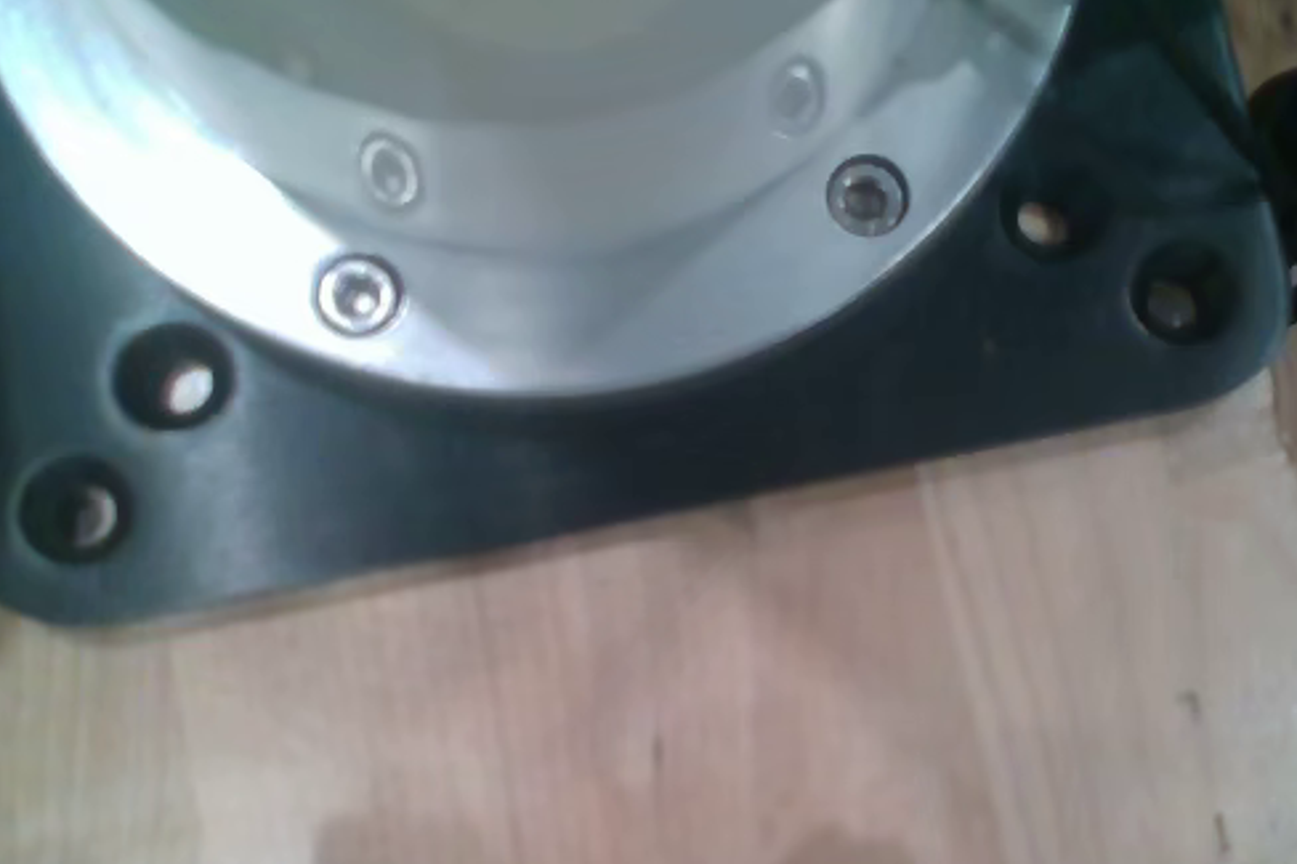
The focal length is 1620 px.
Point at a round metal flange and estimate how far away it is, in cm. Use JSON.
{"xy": [628, 245], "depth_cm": 16.7}
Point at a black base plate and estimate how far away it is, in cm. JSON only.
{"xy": [322, 474], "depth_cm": 17.6}
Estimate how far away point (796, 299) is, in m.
0.169
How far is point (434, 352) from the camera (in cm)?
16.7
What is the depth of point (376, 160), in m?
0.160
